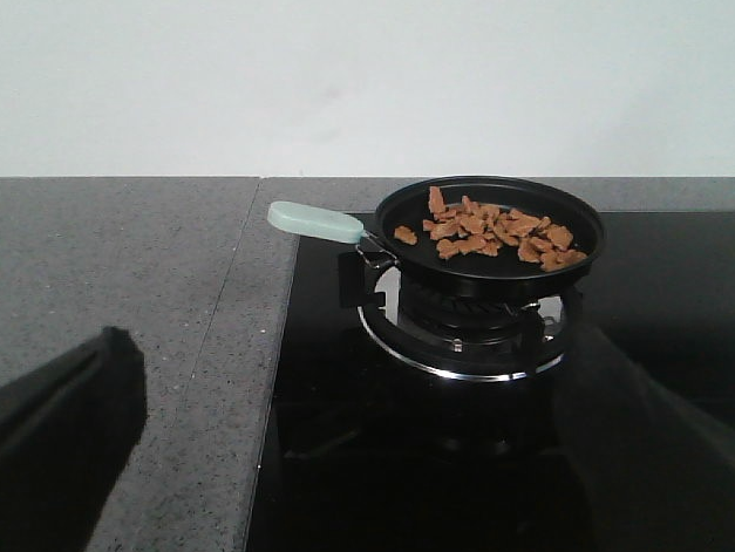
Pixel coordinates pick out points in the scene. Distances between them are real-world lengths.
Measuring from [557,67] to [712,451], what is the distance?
0.635m

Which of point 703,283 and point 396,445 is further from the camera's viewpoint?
point 703,283

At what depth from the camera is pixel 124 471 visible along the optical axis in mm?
332

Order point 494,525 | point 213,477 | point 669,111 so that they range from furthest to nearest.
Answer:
point 669,111 > point 213,477 > point 494,525

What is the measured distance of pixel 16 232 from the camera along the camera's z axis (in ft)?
1.912

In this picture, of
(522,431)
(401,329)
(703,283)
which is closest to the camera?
(522,431)

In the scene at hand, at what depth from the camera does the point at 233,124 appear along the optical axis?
66.4cm

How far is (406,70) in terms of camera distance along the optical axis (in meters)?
0.631

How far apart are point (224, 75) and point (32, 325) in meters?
0.329

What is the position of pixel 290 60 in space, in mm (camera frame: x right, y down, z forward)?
(-85, -237, 623)

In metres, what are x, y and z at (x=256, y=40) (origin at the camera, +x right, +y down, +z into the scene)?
(-0.120, -0.253, 0.611)

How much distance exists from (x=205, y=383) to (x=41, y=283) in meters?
0.211

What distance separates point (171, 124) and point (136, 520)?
470mm

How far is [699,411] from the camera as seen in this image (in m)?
0.077

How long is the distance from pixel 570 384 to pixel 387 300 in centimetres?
36.1

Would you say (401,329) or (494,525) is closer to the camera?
(494,525)

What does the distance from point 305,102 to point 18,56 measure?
0.311 metres

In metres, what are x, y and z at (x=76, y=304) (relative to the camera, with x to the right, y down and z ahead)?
(-0.243, 0.023, 0.485)

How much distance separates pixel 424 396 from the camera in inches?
15.48

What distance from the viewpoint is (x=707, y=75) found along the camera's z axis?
63.8cm

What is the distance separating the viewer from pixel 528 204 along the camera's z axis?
473 mm

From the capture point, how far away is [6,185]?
2.208 ft

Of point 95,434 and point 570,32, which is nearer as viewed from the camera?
point 95,434
